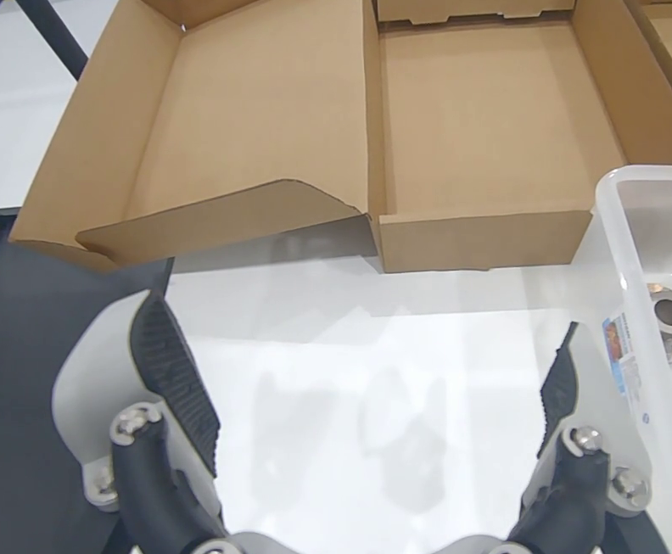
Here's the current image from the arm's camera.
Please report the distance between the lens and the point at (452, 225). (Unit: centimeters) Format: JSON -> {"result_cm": 25.1}
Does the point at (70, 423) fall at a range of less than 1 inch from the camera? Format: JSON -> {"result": false}
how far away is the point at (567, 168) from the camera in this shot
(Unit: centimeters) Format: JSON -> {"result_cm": 32.6}
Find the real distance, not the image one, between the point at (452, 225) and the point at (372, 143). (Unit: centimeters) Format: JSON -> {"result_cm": 9.1}
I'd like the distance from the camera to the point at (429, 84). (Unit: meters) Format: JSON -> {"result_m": 0.387}
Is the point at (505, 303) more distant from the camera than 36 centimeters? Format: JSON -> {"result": false}
